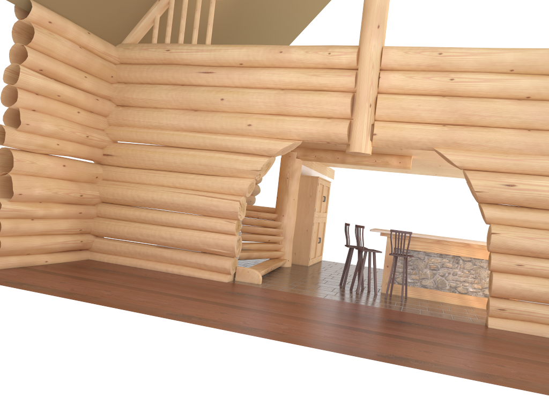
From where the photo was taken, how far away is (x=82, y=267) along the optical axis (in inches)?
343

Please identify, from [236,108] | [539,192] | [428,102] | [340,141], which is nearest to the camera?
[539,192]

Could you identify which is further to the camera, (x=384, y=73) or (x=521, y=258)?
(x=384, y=73)

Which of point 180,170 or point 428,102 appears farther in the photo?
point 180,170

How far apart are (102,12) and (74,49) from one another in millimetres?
933

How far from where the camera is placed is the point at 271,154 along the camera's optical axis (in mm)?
8801

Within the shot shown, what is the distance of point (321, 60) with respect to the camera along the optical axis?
8.54 metres

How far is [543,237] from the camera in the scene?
24.1 feet

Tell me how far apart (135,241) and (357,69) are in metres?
5.40

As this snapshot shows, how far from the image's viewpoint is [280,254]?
11.7 m

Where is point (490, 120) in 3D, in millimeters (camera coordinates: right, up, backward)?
(3499, 1383, -7691)

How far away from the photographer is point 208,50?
9172 millimetres

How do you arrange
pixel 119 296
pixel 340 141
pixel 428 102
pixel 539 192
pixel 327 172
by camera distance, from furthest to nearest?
pixel 327 172, pixel 340 141, pixel 428 102, pixel 539 192, pixel 119 296

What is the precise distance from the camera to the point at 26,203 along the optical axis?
8.07 metres

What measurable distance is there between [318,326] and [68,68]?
6.27 meters

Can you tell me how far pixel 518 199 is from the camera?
7.48 meters

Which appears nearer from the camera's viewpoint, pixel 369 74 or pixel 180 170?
pixel 369 74

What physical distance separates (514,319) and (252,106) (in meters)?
5.74

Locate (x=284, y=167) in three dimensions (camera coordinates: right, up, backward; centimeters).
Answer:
(25, 97, -1203)

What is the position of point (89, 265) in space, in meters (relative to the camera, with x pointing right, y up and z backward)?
(-3.51, -1.12, -9.01)

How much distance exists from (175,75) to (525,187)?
659 centimetres

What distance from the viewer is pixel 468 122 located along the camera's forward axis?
782 cm

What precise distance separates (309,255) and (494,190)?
5946 millimetres
